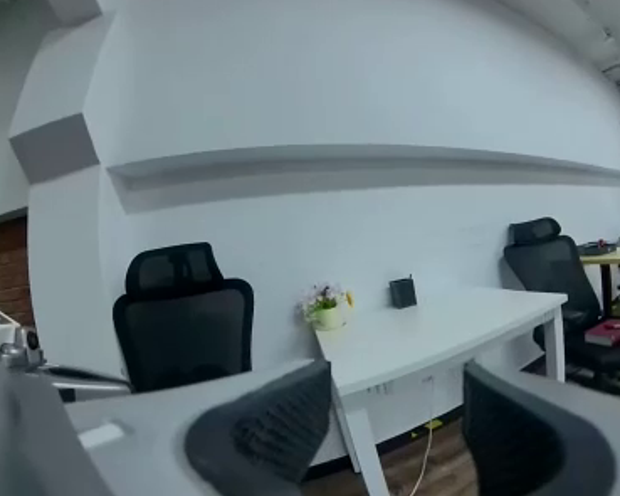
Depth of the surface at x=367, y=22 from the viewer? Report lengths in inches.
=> The camera is 42.0 in from the surface at x=367, y=22.
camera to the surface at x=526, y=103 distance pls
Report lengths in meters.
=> Roughly 1.152 m from the viewpoint.
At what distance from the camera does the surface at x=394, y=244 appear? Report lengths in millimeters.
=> The surface at x=394, y=244 sits about 1151 mm away.
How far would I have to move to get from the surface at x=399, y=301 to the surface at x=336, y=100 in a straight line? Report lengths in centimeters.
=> roughly 92.0 cm
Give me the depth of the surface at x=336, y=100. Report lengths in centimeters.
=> The surface at x=336, y=100 sits about 101.0 cm away.
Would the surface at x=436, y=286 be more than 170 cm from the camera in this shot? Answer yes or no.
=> no
